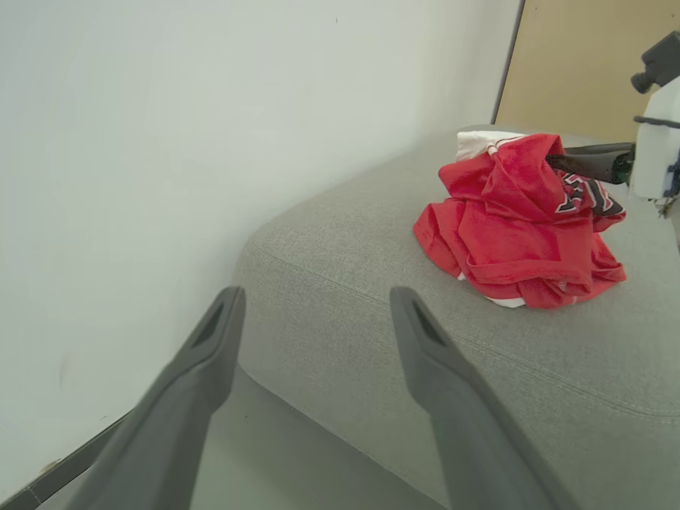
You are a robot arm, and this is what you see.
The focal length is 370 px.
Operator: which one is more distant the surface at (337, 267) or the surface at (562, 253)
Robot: The farther one is the surface at (337, 267).
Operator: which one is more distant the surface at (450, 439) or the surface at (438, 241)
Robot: The farther one is the surface at (438, 241).
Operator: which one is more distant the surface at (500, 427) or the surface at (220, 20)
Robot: The farther one is the surface at (220, 20).
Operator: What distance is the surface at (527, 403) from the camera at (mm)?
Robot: 330mm from the camera.
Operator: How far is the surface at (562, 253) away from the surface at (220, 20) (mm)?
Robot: The distance is about 483mm.
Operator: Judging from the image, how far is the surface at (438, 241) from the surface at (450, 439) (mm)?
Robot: About 359mm apart.
